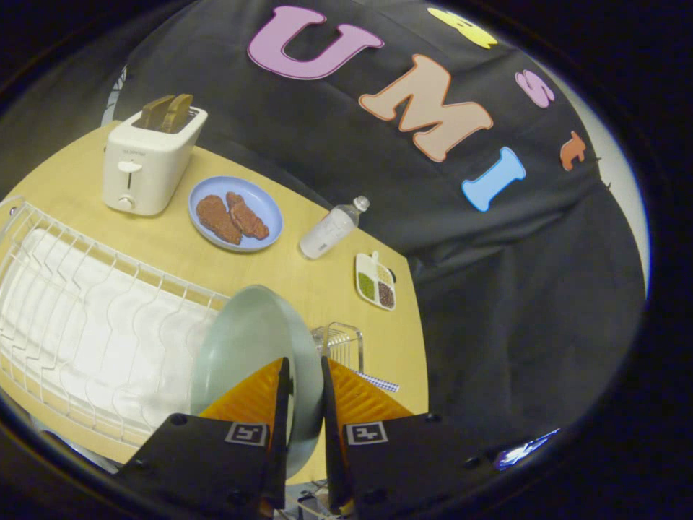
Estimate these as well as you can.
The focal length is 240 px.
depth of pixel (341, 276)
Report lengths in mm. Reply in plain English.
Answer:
In camera coordinates, pixel (341, 276) has a depth of 592 mm.
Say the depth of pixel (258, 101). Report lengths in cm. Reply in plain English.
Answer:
Seen from the camera, pixel (258, 101) lies at a depth of 49.6 cm.
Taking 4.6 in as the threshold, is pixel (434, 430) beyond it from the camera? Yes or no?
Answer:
No.
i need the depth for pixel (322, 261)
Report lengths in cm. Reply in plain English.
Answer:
In this image, the depth of pixel (322, 261) is roughly 56.8 cm.
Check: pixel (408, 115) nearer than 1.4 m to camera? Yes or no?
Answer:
Yes.
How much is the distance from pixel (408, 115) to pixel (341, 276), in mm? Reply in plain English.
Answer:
The direct distance between pixel (408, 115) and pixel (341, 276) works out to 584 mm.
